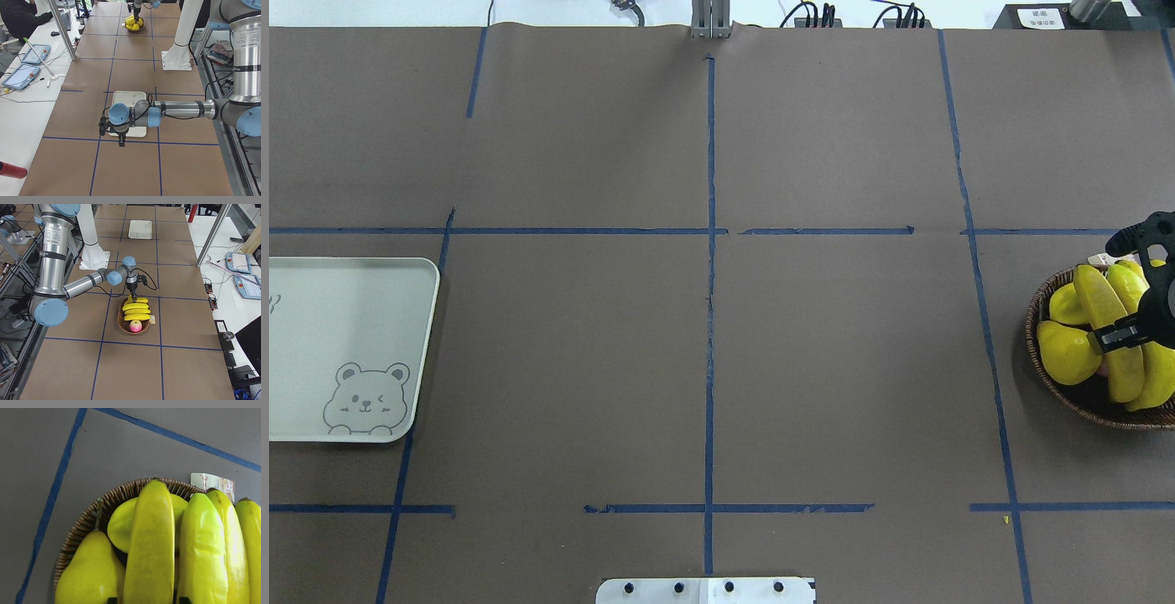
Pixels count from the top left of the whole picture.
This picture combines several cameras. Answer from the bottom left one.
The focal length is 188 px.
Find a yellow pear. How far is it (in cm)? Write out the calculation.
Pixel: (88, 571)
Opposite edges: (67, 567), (123, 567)
Size in pixels = 123 - 67 = 56 px
Actual size ≈ 5.4 cm
Distance = focal length * actual size / size in pixels = 188 * 5.4 / 56 = 18.1 cm
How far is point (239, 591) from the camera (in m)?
0.171
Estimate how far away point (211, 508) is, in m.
0.171
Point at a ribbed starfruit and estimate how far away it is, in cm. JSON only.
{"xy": [121, 524], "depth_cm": 18.8}
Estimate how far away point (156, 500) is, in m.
0.149
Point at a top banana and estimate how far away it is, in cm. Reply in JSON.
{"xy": [151, 543], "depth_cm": 14.1}
